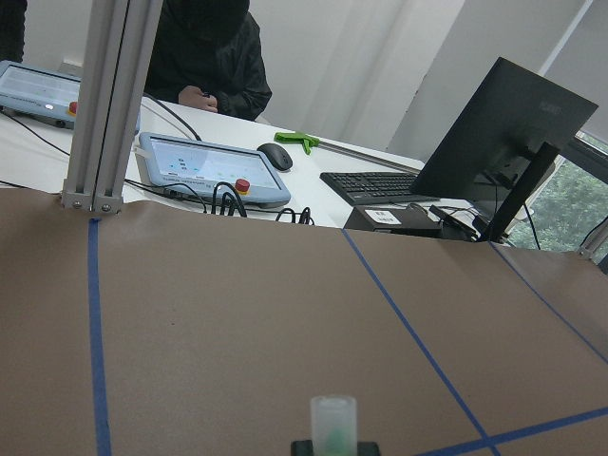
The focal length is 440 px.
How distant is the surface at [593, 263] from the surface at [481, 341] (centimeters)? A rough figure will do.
Approx. 71 cm
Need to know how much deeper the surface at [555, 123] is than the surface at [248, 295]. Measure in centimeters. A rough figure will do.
Approx. 52 cm
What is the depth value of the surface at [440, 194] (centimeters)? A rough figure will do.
Approx. 101 cm
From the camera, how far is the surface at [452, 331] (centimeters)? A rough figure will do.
Approx. 65 cm
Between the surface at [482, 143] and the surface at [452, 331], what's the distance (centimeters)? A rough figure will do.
Approx. 48 cm
